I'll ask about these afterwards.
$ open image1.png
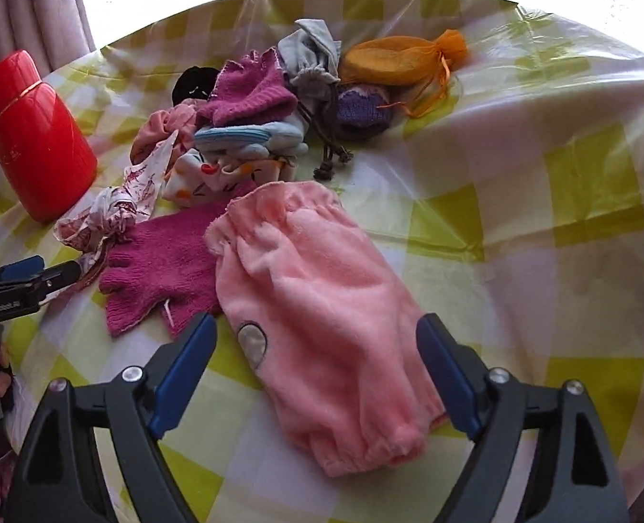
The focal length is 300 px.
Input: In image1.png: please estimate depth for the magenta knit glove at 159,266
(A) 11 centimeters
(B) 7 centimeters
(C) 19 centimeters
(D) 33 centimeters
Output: (C)
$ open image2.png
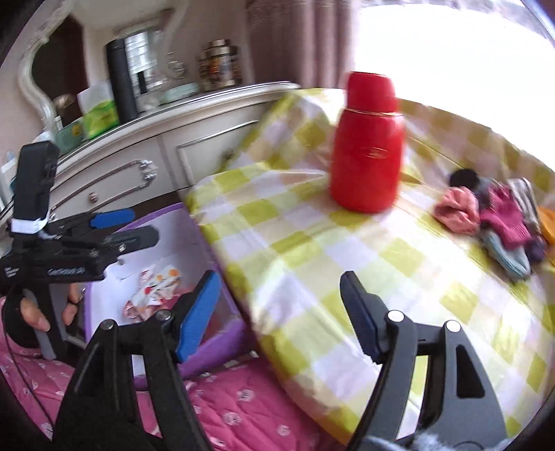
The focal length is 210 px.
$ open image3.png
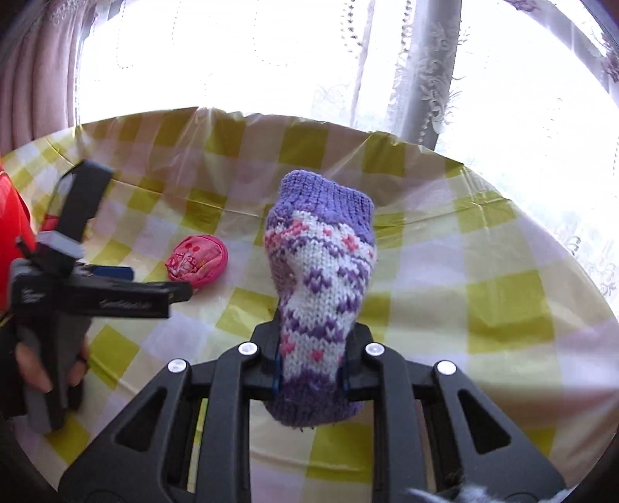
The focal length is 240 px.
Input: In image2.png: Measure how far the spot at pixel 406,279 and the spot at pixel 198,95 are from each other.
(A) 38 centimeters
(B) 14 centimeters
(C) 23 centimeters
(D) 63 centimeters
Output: (D)
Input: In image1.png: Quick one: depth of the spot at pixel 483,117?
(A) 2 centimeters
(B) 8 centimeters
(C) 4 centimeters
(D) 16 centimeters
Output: (D)
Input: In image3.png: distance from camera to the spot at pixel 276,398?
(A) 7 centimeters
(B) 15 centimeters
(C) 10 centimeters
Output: (A)
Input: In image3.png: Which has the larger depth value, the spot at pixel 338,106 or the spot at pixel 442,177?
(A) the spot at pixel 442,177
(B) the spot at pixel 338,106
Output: (B)
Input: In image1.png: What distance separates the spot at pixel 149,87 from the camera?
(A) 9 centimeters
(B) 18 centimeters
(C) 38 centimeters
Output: (C)
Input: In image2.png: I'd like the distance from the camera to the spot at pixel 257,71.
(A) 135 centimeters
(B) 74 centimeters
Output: (B)
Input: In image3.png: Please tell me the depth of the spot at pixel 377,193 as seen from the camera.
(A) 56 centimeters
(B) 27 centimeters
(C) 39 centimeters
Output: (B)
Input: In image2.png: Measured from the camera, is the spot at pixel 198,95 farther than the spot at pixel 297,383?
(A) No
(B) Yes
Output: (B)
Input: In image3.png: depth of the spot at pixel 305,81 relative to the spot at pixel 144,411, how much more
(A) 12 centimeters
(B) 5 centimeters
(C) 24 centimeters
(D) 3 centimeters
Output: (C)
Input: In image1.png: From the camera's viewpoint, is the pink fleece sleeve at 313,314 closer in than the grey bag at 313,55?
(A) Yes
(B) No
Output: (A)
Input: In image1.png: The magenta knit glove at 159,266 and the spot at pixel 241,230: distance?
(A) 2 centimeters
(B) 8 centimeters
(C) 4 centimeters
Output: (B)
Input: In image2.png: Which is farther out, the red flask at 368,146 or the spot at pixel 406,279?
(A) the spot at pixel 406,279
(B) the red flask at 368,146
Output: (B)
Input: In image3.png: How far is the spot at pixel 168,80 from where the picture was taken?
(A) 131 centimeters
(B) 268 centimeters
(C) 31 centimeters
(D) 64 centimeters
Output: (C)
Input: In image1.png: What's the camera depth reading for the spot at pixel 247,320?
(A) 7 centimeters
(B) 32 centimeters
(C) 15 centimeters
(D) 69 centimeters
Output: (C)
